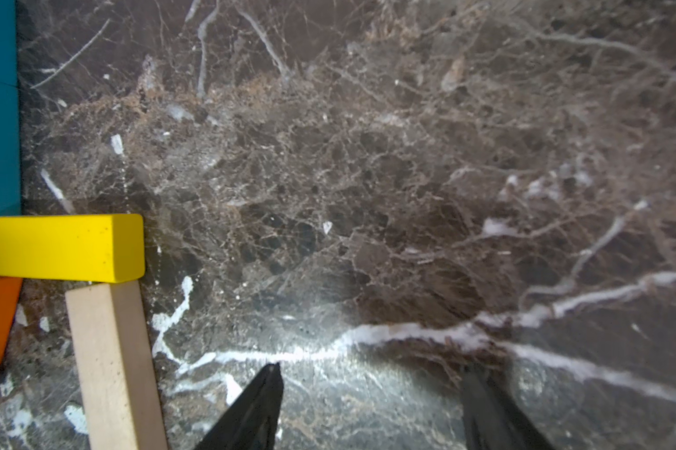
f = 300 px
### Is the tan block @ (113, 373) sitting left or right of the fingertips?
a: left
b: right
a

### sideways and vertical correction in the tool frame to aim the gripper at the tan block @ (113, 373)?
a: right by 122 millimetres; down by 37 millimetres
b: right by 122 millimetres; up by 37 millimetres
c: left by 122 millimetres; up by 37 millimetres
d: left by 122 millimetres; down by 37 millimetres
d

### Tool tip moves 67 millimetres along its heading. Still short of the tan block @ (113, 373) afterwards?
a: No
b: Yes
a

